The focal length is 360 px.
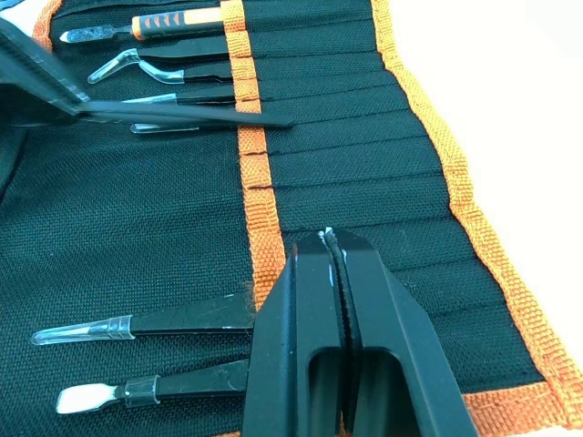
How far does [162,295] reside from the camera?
0.104 m

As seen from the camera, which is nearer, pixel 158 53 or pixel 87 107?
pixel 87 107

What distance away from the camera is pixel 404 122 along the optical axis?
5.39 inches

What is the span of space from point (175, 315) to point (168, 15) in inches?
5.50

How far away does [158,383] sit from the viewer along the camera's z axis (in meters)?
0.091

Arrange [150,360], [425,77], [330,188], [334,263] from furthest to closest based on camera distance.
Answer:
[425,77] > [330,188] > [150,360] > [334,263]

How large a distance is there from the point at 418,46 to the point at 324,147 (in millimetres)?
74

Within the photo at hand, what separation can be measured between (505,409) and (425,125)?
94 millimetres

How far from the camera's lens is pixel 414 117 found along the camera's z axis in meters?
0.138

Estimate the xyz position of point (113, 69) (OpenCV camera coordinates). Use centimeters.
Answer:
(-8.0, -6.5, 15.8)

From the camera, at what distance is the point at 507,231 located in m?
0.110

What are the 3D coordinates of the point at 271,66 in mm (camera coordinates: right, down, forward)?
(-9, -66, 157)

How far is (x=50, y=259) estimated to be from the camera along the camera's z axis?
0.111m

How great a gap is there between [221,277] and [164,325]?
0.81 inches

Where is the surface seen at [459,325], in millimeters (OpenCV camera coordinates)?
(45, 30, 96)

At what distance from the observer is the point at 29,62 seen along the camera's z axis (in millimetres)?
112

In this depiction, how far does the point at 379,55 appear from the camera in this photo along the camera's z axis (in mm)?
162

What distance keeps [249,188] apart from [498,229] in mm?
80

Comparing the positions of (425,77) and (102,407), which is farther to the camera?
(425,77)

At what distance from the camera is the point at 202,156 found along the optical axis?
13.3 centimetres

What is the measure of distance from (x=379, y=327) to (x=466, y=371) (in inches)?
1.79

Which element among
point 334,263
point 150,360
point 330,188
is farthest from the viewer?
point 330,188

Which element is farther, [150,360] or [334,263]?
[150,360]
